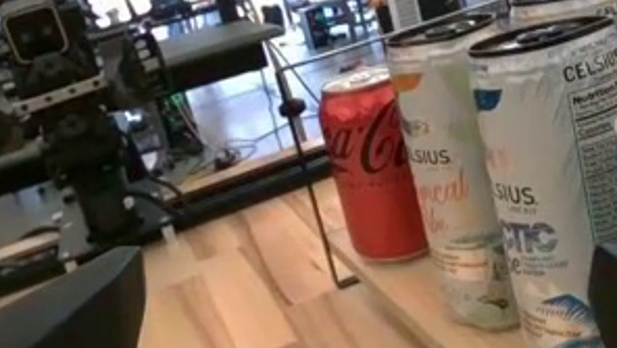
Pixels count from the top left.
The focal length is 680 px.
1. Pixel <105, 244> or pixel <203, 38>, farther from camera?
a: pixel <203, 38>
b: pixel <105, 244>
a: pixel <203, 38>
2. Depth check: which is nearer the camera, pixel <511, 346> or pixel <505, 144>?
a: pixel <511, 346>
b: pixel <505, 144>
b: pixel <505, 144>
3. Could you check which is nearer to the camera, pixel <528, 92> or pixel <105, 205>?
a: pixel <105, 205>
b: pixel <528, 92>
b: pixel <528, 92>
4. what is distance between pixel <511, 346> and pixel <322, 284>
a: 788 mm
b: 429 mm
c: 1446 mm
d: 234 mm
d: 234 mm
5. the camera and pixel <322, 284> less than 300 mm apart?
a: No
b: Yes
a: No
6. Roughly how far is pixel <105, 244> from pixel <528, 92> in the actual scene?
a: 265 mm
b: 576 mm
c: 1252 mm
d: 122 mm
b: 576 mm
